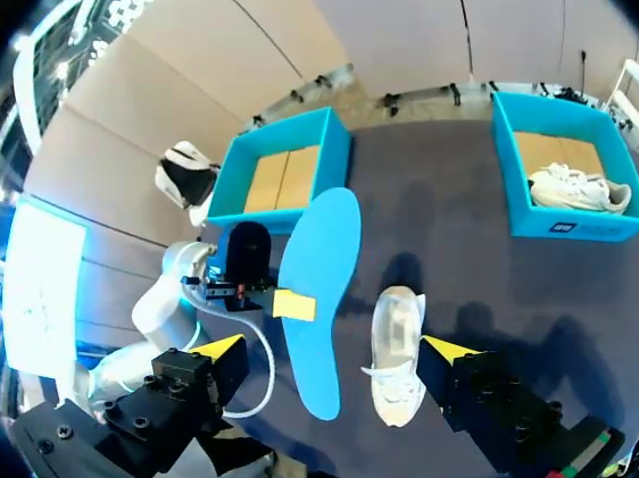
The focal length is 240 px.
the camera and the white shoe at [397, 354] less than 200 mm apart?
no
Find the real distance, not the image one, between the blue insole at [323, 259] and the point at [149, 291]. Use mm.
333
How far does the camera sit from the table at [471, 252] in mm?
423
Which has the lower depth value, the blue insole at [323, 259] or the point at [366, 425]?
blue insole at [323, 259]
Could you estimate how far the point at [495, 95] is from the camera in mm?
346
depth from camera for the point at [242, 139]
Use mm.
720
